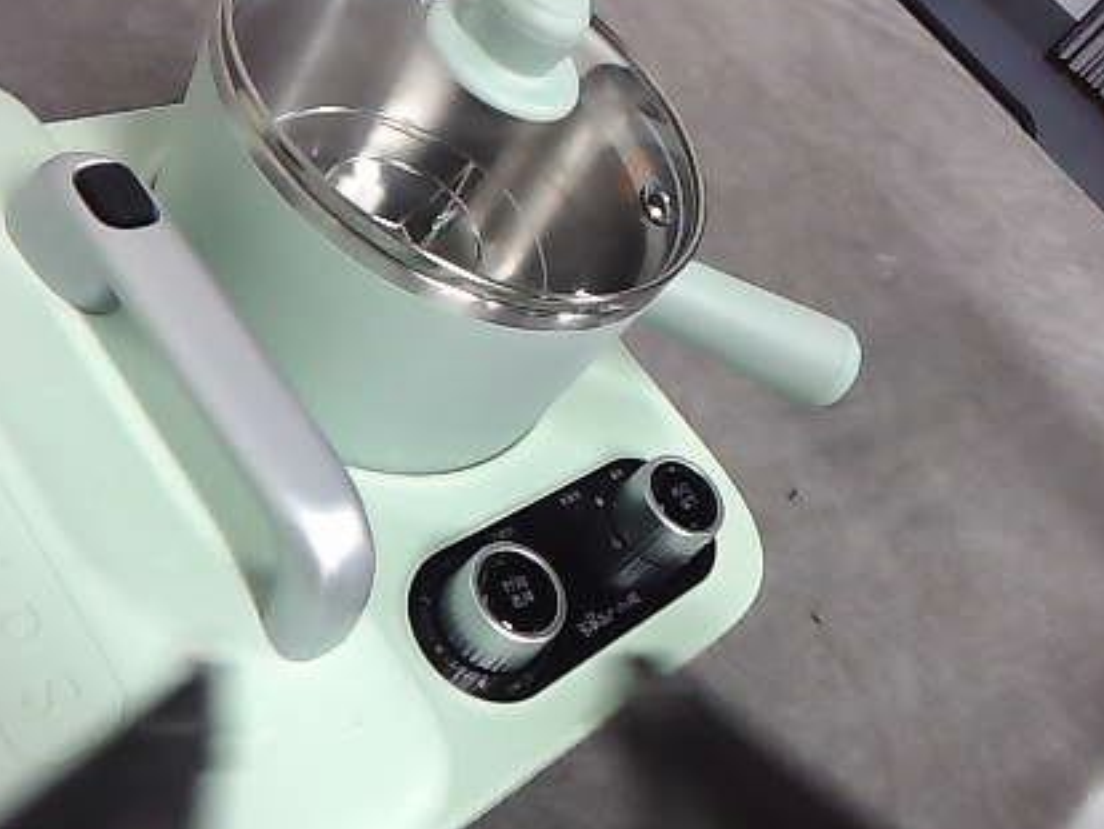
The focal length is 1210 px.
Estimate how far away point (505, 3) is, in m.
0.33
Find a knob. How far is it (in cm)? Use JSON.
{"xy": [502, 601], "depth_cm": 34.5}
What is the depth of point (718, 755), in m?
0.10
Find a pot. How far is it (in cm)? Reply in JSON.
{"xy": [380, 241], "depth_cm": 30.5}
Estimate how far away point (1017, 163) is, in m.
0.85
